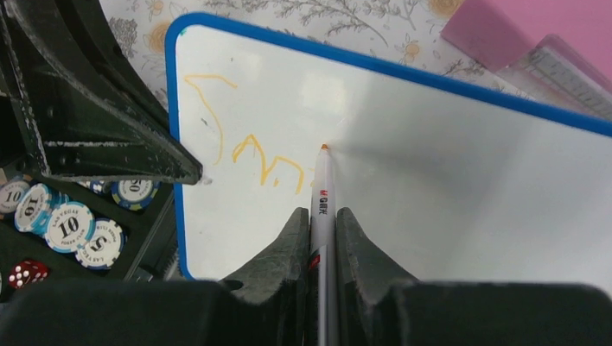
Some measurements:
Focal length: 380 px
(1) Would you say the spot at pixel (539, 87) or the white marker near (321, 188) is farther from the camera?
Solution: spot at pixel (539, 87)
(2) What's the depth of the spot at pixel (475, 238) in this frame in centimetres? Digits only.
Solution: 19.8
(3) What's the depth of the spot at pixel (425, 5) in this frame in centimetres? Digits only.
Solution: 37.1
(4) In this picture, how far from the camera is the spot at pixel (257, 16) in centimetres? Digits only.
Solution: 39.0
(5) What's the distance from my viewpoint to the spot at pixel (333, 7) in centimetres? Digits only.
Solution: 38.2
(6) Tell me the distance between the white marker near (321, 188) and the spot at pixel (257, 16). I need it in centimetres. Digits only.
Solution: 29.7
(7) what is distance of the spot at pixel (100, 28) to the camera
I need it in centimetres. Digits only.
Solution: 20.5
